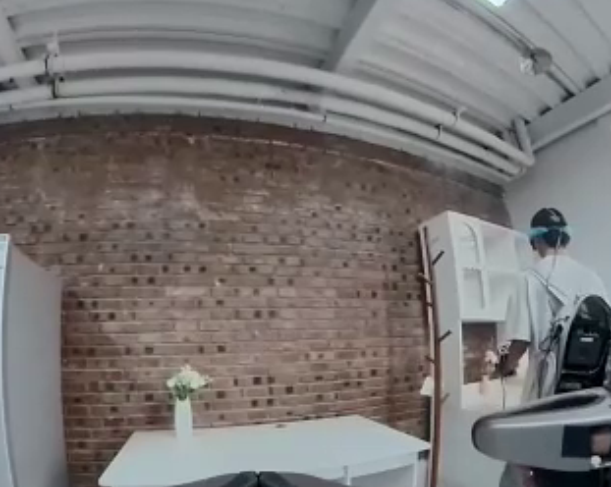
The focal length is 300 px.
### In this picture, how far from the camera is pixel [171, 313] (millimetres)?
approx. 1347mm

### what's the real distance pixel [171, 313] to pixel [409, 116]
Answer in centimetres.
approx. 196.0cm

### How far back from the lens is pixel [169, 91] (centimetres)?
approx. 153.9cm

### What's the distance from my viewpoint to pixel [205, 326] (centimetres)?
approx. 138.4cm

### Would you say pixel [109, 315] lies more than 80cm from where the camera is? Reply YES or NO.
YES

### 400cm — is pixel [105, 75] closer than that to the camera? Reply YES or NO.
YES

